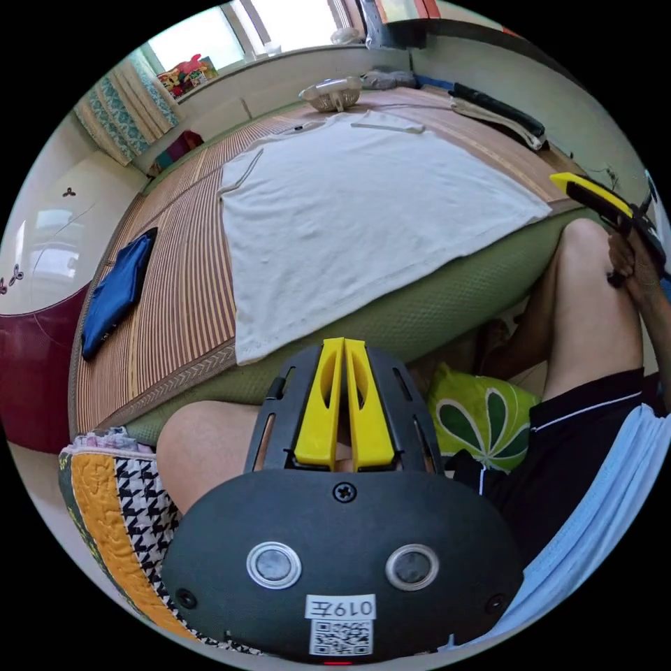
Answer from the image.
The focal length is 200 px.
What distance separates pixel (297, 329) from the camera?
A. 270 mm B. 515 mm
A. 270 mm
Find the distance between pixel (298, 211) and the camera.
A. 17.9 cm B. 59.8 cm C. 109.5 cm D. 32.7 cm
D. 32.7 cm
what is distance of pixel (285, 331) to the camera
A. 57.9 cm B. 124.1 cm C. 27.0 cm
C. 27.0 cm
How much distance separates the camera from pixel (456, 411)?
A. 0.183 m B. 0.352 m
B. 0.352 m
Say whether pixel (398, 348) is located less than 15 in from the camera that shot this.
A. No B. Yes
B. Yes
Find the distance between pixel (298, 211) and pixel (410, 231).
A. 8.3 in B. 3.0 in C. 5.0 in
A. 8.3 in
